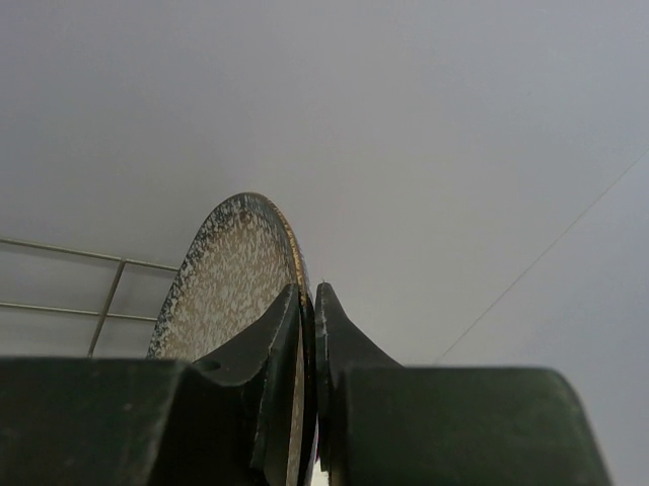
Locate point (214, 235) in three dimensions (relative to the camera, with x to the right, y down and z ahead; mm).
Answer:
(-67, -8, 240)

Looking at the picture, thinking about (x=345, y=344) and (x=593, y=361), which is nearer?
(x=345, y=344)

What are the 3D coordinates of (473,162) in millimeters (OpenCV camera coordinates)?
(142, -83, 380)

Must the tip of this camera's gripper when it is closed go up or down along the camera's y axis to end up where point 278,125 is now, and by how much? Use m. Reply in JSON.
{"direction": "up", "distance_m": 0.109}

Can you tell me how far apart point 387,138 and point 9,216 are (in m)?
0.288

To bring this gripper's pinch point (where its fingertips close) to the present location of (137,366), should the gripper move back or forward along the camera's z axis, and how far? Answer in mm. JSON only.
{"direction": "back", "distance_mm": 115}

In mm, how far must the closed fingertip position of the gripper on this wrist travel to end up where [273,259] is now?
40

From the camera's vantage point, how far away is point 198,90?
10.31 inches

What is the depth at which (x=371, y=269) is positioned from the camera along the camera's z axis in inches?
17.06

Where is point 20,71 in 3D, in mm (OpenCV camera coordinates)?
(-173, -101, 224)

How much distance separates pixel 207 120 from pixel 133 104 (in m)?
0.047

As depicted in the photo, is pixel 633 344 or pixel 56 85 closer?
pixel 56 85

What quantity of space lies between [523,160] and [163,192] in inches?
13.45

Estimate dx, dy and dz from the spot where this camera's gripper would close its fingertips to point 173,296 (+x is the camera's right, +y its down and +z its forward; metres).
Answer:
(-0.100, 0.017, 0.129)

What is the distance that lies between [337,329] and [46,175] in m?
0.262

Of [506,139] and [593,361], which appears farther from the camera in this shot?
[593,361]

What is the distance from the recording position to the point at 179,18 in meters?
0.233

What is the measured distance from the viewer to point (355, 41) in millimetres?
275

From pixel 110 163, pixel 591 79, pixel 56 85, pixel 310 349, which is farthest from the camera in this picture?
pixel 591 79

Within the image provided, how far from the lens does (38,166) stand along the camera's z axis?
0.259m

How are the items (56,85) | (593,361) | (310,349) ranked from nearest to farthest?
(310,349)
(56,85)
(593,361)

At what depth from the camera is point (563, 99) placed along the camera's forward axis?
367 mm

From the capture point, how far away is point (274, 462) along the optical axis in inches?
2.85

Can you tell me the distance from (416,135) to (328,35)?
116 millimetres

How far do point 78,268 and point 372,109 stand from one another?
26.9cm

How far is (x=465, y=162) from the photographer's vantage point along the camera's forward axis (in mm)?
377

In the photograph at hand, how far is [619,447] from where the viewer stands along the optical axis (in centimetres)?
41.8
